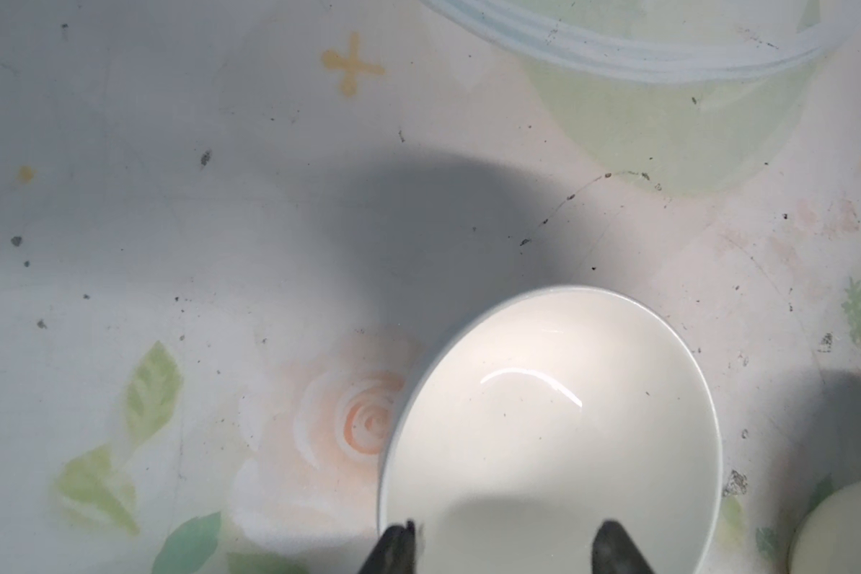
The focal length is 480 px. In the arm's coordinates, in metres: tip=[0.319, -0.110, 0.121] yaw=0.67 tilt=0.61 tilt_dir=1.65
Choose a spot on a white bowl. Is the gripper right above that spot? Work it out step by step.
White bowl: pixel (559, 430)
Spot straight below the gripper: (406, 394)
Error right in the image ≈ 0.064 m
Error up in the image ≈ -0.018 m
Image right, in the arm's axes = (cos(yaw), sin(yaw)) = (cos(0.67), sin(0.67)) = (0.784, 0.621)
Image up, in the arm's axes = (-sin(yaw), cos(yaw)) = (-0.621, 0.784)
Move = error right × image right + error up × image up = 0.064 × (0.784, 0.621) + (-0.018) × (-0.621, 0.784) = (0.061, 0.026) m
Goal = tip + move = (0.319, -0.110) + (0.061, 0.026) = (0.380, -0.084) m
Length of the move = √(0.061² + 0.026²) = 0.066 m
Lined up (within 0.02 m)? 0.066 ≥ 0.02, so no
